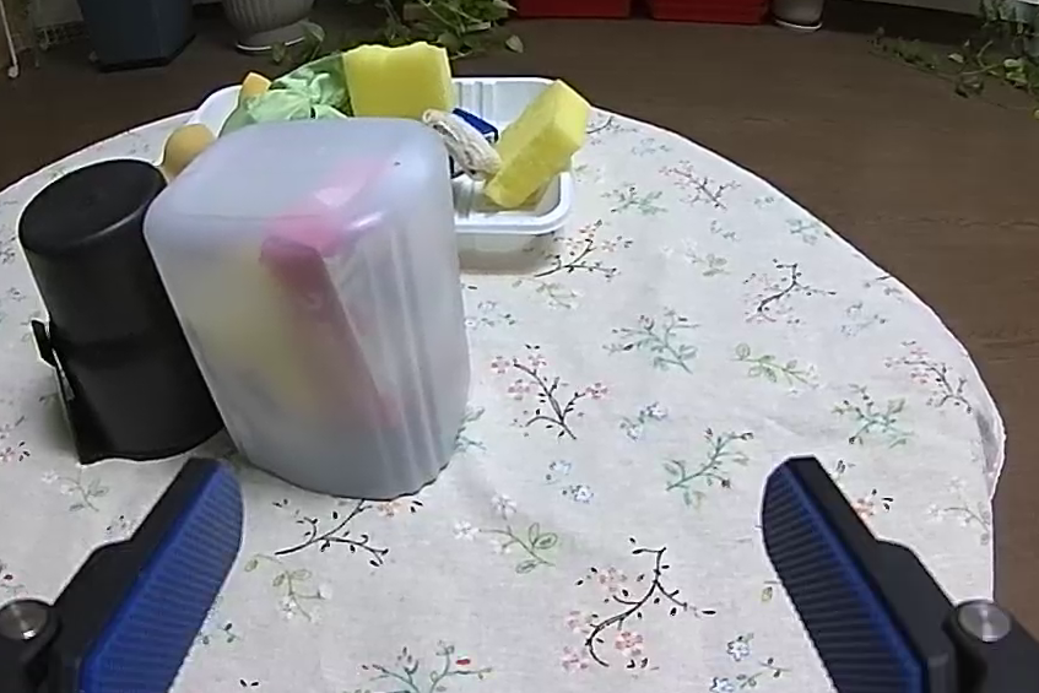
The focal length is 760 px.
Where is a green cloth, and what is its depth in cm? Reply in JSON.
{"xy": [309, 91], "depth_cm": 49.7}
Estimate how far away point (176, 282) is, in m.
0.255
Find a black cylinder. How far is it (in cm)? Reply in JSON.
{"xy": [139, 401], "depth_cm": 29.4}
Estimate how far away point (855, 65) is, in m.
1.806
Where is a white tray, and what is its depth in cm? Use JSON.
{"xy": [486, 241], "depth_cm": 41.3}
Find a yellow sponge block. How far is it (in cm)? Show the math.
Position in the image: (547, 136)
Opposite edges: (487, 197), (582, 98)
Apparent size = √((582 − 487)² + (197 − 98)²) = 137 px
Actual size ≈ 8.3 cm
Distance from the camera = focal length × actual size ÷ apparent size = 760 × 8.3 ÷ 137 = 46.0 cm
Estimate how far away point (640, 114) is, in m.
1.576
